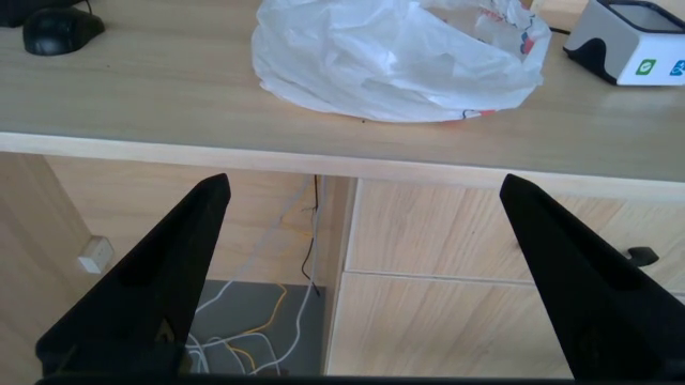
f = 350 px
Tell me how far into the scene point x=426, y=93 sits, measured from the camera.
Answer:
25.4 cm.
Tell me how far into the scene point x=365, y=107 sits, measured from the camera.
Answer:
28.2 cm.
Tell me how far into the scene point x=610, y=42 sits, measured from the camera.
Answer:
40.3 cm.
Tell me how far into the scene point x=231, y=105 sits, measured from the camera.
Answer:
31.4 cm.
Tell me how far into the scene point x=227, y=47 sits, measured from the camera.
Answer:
40.8 cm.
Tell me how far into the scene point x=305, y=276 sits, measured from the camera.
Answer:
116.2 cm.
